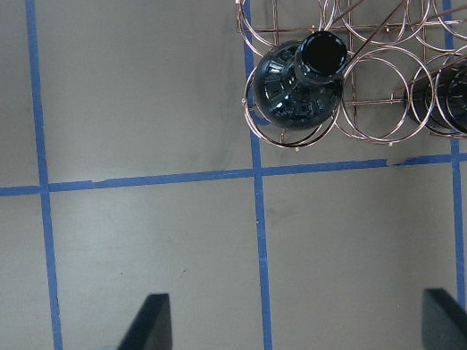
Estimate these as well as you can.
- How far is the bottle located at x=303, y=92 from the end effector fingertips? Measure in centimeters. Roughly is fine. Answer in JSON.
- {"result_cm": 17}
